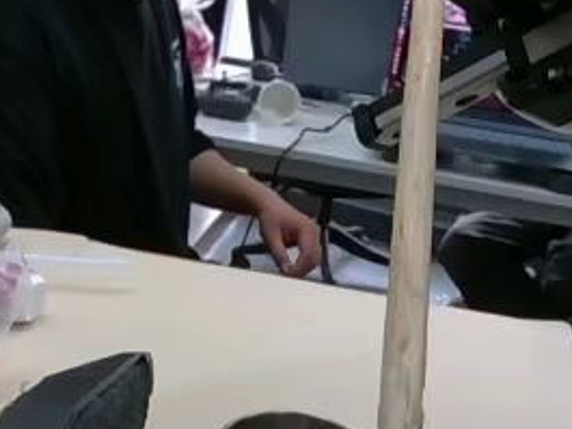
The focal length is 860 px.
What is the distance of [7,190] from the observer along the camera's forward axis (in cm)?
85.4

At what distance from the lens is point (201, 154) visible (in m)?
1.167

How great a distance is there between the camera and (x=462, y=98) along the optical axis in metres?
0.223

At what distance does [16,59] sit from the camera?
870 mm

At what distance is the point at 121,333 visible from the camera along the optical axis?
0.579m

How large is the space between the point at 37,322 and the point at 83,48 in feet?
1.382

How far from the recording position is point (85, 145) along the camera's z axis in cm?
91.9

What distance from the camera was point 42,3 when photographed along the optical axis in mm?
894

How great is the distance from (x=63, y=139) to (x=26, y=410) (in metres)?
0.861

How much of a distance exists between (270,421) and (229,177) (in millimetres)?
836

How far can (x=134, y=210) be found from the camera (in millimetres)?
966

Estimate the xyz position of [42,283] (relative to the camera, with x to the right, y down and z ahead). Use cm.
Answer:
(-16.3, 4.7, 57.1)

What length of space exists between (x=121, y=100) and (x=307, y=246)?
31.7 cm

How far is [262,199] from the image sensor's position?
1.150m

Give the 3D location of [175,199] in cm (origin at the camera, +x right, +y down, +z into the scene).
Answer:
(-13.0, -1.6, 101.3)

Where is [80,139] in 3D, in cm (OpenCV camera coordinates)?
(-21.5, -7.7, 91.7)
